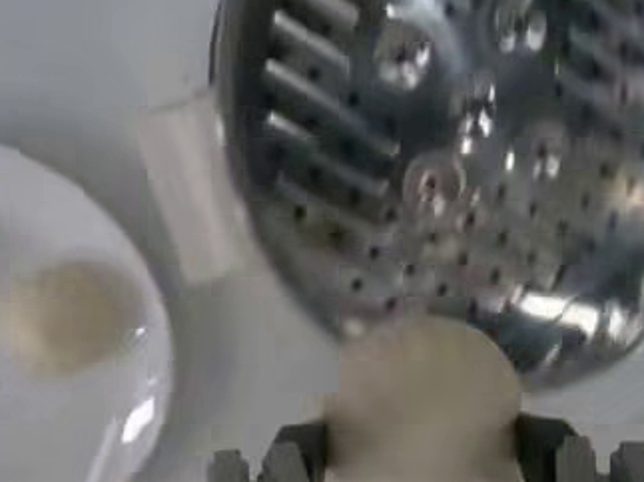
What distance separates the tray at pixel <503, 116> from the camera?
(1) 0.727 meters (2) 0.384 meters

(2)

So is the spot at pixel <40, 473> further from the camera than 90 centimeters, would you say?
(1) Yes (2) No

(2)

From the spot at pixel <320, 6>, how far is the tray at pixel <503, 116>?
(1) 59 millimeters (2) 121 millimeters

(2)

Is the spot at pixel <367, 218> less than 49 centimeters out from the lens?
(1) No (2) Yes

(2)

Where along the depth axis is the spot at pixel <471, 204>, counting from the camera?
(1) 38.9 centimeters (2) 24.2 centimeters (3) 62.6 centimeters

(1)

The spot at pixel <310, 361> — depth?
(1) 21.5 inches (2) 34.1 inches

(1)

